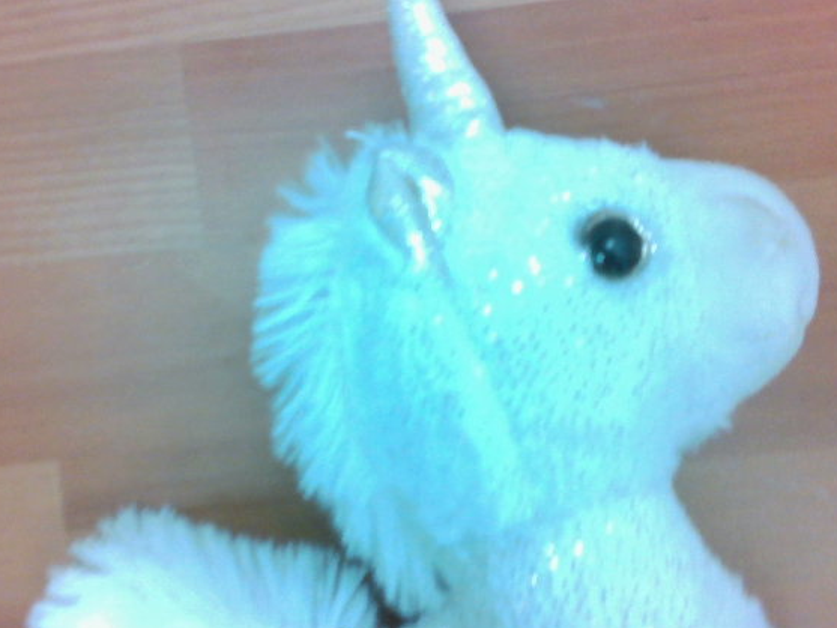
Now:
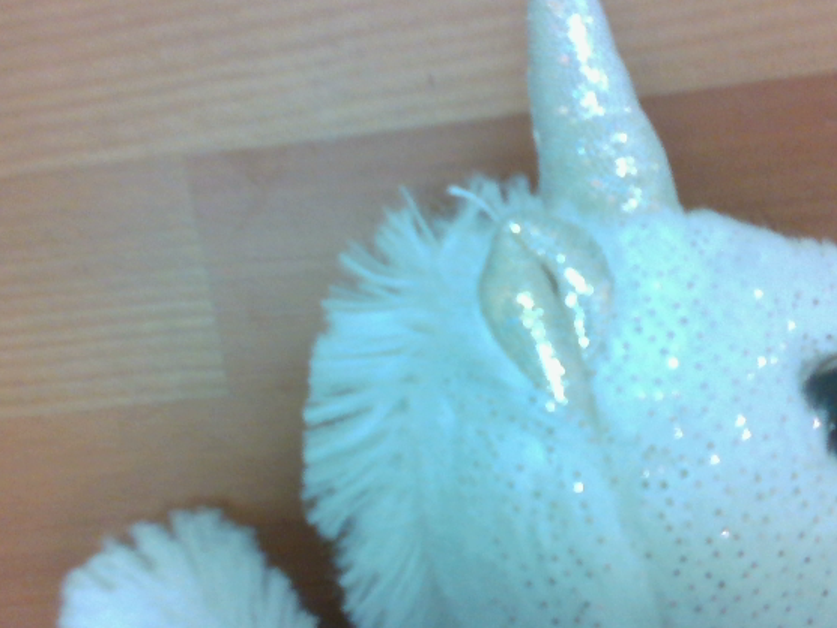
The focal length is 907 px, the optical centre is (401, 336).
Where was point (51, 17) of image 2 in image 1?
out of view
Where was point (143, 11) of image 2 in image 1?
out of view
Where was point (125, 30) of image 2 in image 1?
out of view
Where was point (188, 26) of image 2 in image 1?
out of view
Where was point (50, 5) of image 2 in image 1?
out of view
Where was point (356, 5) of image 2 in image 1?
out of view
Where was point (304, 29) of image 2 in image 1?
out of view
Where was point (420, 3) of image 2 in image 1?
out of view
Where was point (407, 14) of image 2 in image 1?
out of view
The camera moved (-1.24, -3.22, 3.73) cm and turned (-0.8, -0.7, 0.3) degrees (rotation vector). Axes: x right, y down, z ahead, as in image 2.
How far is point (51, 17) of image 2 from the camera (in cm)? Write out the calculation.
Match in image 1: out of view, so can't triangulate
Estimated depth ≈ 14.8 cm
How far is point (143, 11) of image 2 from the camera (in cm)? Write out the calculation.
Match in image 1: out of view, so can't triangulate
Estimated depth ≈ 14.7 cm
